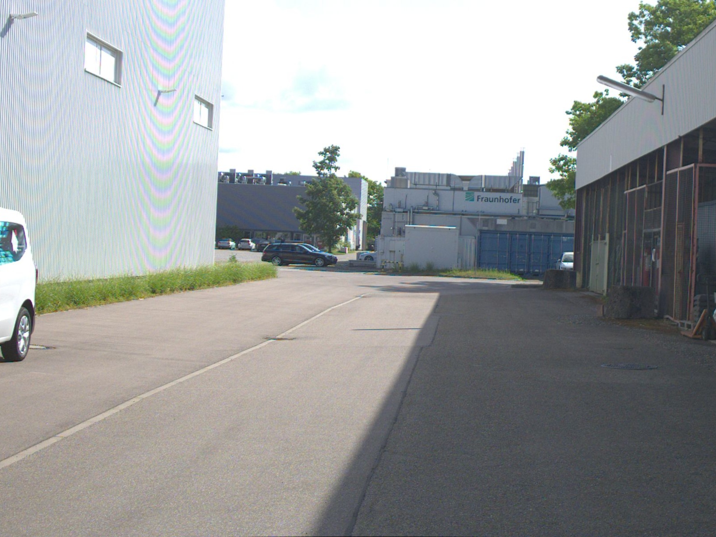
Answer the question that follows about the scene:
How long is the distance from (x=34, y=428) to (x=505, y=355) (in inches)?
399

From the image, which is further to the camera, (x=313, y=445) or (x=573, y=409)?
(x=573, y=409)

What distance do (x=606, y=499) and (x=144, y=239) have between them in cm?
3732

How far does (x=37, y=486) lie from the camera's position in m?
9.76

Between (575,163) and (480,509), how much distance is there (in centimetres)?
6291

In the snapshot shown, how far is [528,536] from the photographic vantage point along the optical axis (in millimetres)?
8151

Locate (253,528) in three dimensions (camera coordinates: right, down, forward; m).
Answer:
(-0.57, 1.40, 8.32)

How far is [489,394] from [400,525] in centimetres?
745

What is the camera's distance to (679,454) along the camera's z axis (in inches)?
454

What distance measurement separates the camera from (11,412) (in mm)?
13309

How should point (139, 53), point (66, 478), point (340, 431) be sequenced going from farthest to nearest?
1. point (139, 53)
2. point (340, 431)
3. point (66, 478)

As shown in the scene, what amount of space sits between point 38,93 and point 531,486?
85.9ft

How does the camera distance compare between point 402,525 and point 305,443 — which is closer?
point 402,525

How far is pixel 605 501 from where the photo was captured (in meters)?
9.39

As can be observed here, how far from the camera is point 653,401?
612 inches

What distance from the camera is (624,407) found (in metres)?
15.1

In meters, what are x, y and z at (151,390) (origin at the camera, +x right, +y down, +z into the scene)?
(-2.13, 1.25, 15.82)

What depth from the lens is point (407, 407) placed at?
14.5 metres

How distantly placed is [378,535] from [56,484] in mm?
2657

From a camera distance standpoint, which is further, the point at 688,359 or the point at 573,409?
the point at 688,359

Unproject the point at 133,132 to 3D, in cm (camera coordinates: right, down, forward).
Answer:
(-642, -386, 4386)

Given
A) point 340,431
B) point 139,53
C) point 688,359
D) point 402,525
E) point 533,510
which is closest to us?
point 402,525

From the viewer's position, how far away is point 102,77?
3995cm
